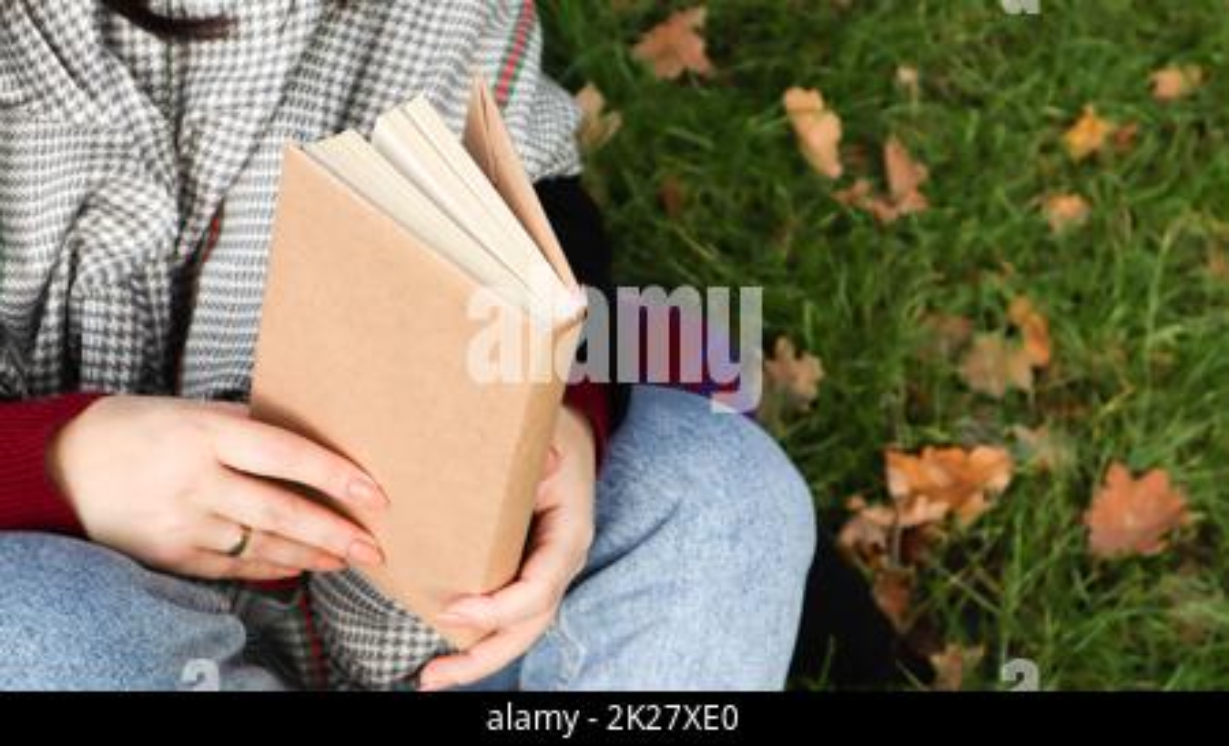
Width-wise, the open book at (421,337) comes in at 0.14 m.
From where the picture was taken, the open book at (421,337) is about 0.99 m away.
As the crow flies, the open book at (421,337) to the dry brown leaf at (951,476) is 0.67 m.
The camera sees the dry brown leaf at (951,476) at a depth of 1.58 m.
